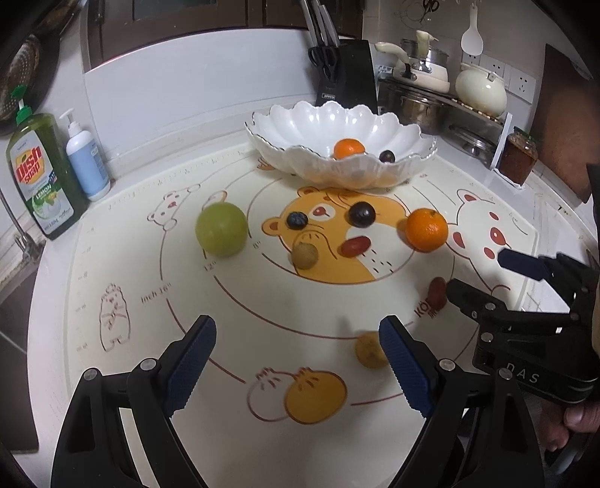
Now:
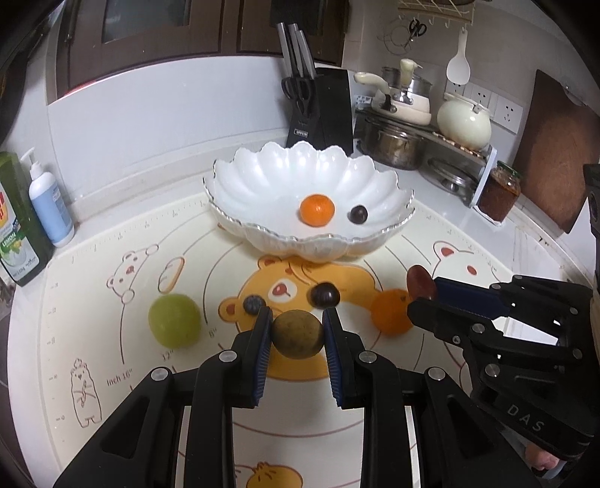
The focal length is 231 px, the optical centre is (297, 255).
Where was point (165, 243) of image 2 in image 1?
[206, 182]
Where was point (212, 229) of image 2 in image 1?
[252, 170]
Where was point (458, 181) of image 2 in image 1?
[479, 144]
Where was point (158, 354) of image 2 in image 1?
[200, 267]
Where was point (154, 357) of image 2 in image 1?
[195, 270]
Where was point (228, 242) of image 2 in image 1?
[269, 178]
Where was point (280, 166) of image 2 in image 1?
[312, 121]
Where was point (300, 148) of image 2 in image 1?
[329, 106]
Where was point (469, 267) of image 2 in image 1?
[491, 213]
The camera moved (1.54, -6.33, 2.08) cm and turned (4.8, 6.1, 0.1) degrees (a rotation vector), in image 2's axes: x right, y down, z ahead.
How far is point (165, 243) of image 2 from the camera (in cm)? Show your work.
In image 1: (206, 182)
Lens distortion: too large to triangulate
Estimated depth ≈ 27.5 cm
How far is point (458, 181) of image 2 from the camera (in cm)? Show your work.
In image 1: (479, 144)
Lens distortion: too large to triangulate
Estimated depth ≈ 44.4 cm
